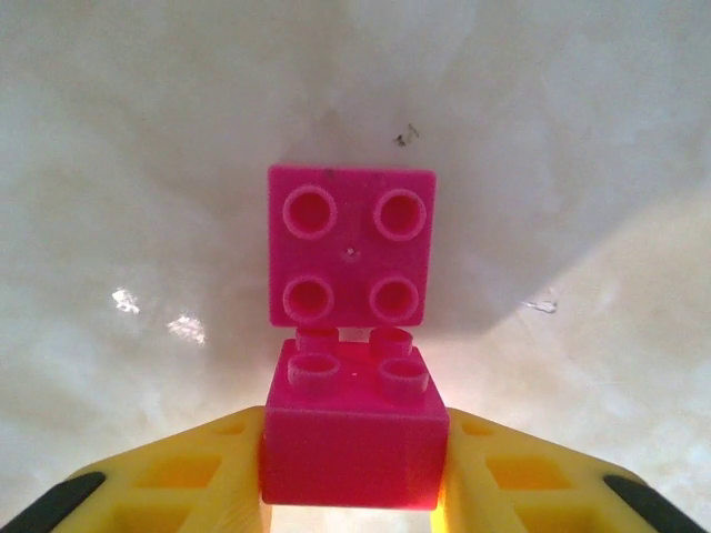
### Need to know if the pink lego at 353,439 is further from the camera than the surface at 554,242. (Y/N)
N

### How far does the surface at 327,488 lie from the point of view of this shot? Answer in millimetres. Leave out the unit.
78

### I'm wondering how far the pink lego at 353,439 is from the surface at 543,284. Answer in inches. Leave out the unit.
2.6

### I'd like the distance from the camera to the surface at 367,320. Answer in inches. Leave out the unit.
3.3

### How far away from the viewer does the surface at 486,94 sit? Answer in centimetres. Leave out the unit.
9.7

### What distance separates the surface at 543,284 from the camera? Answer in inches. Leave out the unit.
4.4

